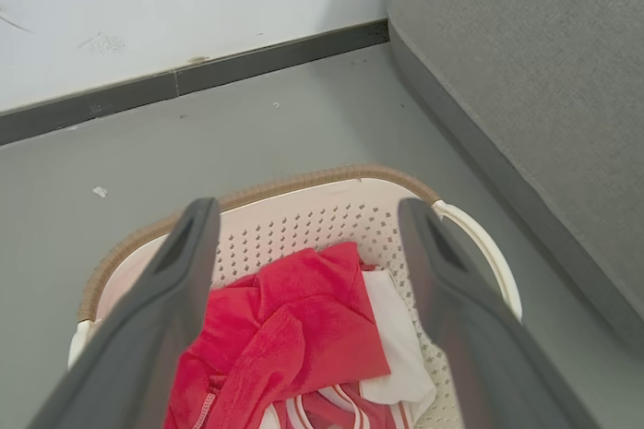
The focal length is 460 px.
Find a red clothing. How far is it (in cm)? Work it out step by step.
Location: (288, 343)
Endpoints: (227, 287), (287, 399)
Span in the image = √((287 − 227)² + (399 − 287)²) = 127 px
Real span ≈ 10.3 cm
Distance from the camera = focal length × real span ÷ span in the image = 460 × 10.3 ÷ 127 = 37.3 cm
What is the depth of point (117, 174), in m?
0.505
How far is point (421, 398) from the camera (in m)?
0.386
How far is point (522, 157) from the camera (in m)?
0.446
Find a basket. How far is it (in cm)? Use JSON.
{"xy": [316, 209], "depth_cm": 40.0}
